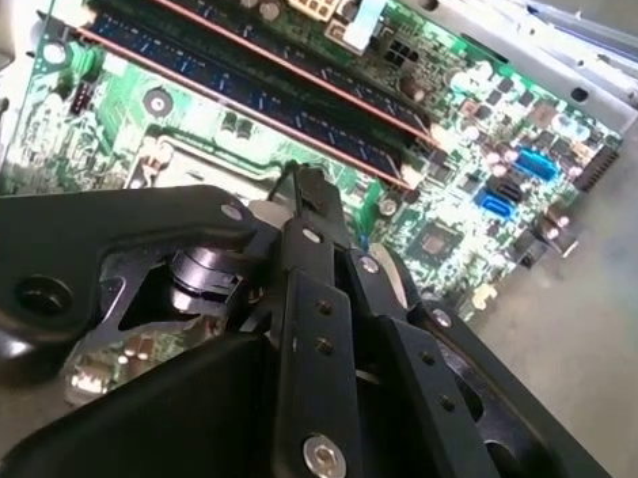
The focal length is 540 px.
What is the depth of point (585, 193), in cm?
25.3
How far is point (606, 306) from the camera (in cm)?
22.4
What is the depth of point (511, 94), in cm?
23.0
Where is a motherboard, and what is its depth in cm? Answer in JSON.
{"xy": [197, 61], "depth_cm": 20.1}
